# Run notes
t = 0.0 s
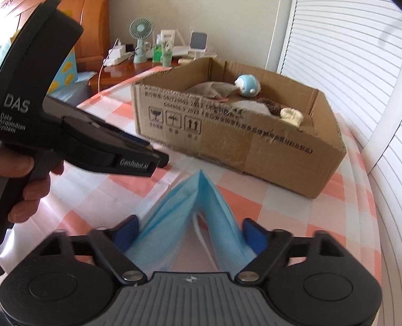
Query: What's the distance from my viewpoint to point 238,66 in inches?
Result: around 14.9 inches
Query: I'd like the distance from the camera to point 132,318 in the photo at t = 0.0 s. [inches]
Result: around 1.4 inches
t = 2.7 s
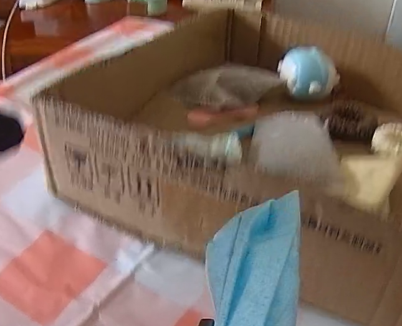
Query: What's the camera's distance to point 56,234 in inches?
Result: around 11.4 inches
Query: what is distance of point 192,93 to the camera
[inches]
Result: around 15.1 inches
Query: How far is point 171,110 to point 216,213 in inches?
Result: around 6.2 inches
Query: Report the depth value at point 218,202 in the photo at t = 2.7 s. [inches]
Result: around 9.1 inches
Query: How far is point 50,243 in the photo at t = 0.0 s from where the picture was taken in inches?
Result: around 2.4 inches
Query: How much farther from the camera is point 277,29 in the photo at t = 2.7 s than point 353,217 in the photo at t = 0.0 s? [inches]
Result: 9.6 inches
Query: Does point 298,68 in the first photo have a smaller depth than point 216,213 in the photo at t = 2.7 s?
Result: no
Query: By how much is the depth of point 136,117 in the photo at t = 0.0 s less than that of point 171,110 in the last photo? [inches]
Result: 5.3 inches
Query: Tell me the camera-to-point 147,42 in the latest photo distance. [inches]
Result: around 14.1 inches
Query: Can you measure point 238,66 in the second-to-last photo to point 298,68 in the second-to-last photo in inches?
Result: around 20.2 inches
